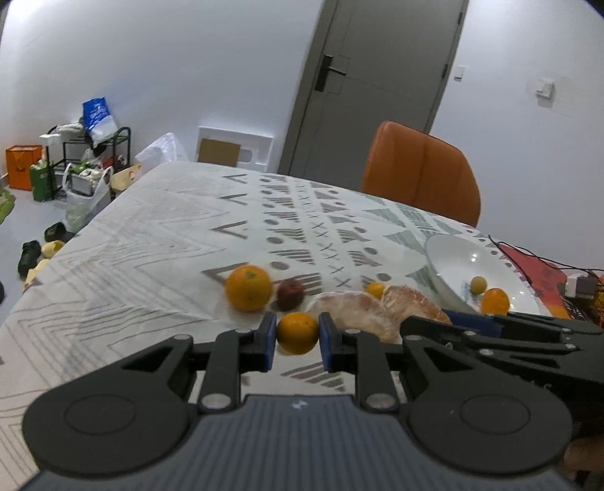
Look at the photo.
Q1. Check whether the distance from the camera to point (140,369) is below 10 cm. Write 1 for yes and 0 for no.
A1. 1

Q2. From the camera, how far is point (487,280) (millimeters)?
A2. About 366 mm from the camera.

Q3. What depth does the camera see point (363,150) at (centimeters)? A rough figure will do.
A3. Close to 167 cm.

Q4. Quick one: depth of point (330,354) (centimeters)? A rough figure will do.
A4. I'd say 10 cm.

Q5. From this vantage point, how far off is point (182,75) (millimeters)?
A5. That's 1308 mm.

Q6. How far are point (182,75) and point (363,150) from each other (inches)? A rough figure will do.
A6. That's roughly 48 in.

